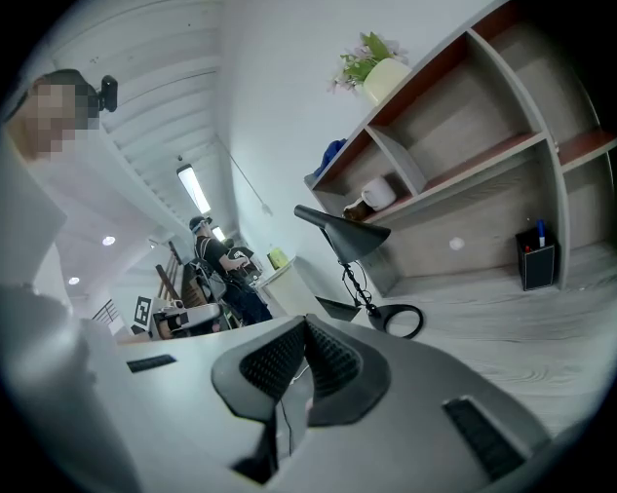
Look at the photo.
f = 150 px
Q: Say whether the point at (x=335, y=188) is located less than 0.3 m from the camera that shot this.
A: No.
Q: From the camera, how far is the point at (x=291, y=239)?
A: Around 1.469 m.
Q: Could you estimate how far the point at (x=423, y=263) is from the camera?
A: Around 0.487 m.
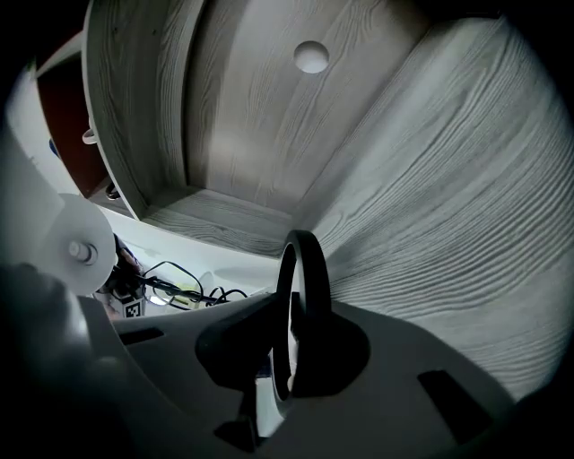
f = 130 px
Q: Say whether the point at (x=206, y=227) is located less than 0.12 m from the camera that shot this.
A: No.
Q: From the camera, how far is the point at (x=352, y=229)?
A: Around 0.155 m.
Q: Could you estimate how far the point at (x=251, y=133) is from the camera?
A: Around 0.197 m.
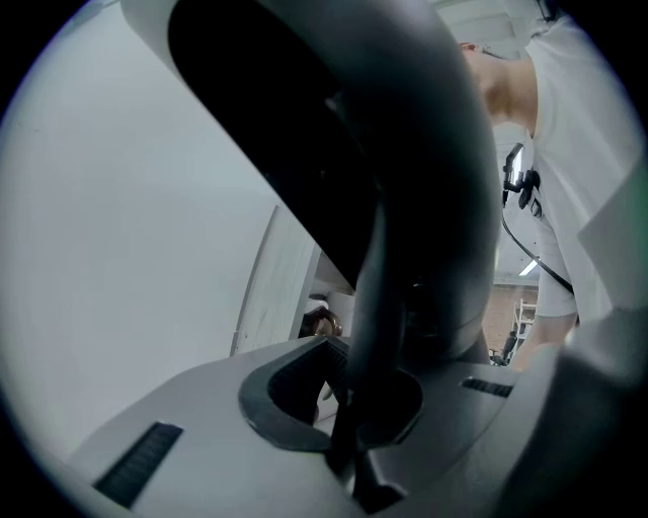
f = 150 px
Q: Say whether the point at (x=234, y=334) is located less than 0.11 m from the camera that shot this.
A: No.
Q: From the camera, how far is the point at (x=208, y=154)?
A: Around 0.199 m.
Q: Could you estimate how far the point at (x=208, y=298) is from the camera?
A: Around 0.209 m.
